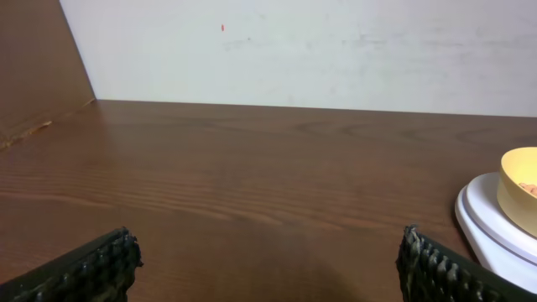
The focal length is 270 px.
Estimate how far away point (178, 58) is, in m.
0.603
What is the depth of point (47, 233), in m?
0.316
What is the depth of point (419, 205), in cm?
34.4
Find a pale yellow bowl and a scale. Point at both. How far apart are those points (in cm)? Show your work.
Pale yellow bowl: at (517, 201), depth ~ 25.7 cm
Scale: at (504, 246), depth ~ 25.7 cm
Gap across the image ~ 4.4 cm
Depth gap = 25.7 - 25.7 = 0.0 cm
Distance = sqrt(gap across the image**2 + depth gap**2) = sqrt(4.4**2 + 0.0**2) = 4.4 cm
